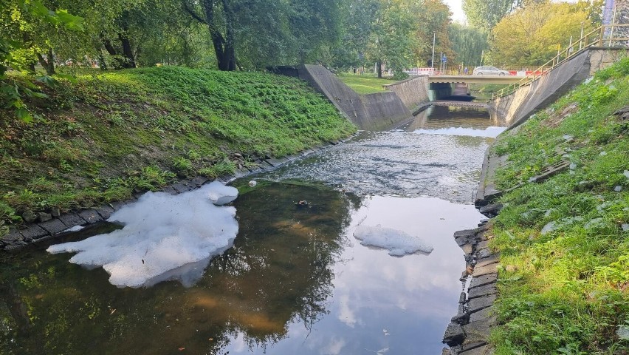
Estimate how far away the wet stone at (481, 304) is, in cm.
509.4
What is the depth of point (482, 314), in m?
4.86
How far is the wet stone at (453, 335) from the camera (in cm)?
484.8
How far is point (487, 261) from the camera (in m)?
6.32
